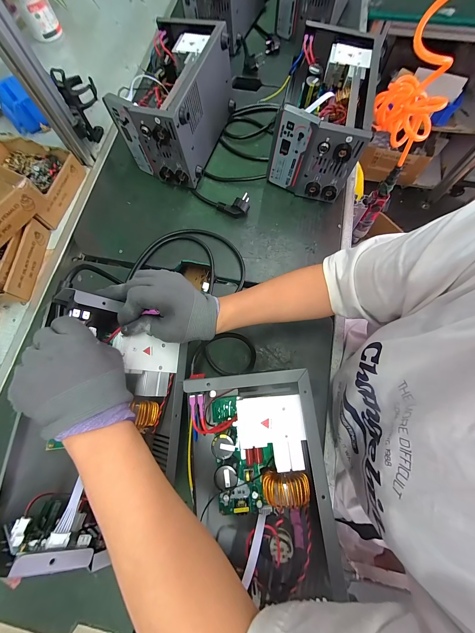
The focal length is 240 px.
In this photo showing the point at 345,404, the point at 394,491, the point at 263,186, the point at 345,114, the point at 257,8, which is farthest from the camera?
the point at 257,8

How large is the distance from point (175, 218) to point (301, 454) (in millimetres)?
521

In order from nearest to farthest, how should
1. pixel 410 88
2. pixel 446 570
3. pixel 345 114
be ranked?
pixel 446 570
pixel 410 88
pixel 345 114

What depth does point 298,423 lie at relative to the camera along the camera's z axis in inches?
11.69

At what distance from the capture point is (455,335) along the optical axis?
0.198 m

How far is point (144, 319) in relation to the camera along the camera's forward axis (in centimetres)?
30.5

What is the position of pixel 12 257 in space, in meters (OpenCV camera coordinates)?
(-0.446, -0.116, 0.483)

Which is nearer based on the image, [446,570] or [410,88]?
[446,570]

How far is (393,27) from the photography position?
0.811 m

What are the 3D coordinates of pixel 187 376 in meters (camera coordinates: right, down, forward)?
(-0.074, 0.088, 0.359)

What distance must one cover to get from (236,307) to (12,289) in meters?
0.463

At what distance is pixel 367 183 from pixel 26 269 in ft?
5.364

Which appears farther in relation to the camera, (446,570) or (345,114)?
(345,114)

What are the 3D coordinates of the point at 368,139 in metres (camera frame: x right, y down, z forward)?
(0.225, -0.304, 0.419)

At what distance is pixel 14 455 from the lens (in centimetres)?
29.0

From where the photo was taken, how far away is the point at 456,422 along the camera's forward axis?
184mm

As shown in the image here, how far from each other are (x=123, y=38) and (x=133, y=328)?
3.662 feet

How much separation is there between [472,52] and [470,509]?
5.485 feet

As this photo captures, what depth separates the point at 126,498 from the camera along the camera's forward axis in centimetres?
20.0

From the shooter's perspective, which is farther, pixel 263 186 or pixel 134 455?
pixel 263 186

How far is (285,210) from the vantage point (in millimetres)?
561

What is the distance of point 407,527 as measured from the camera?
20.7 cm

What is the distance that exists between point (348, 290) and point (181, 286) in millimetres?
227
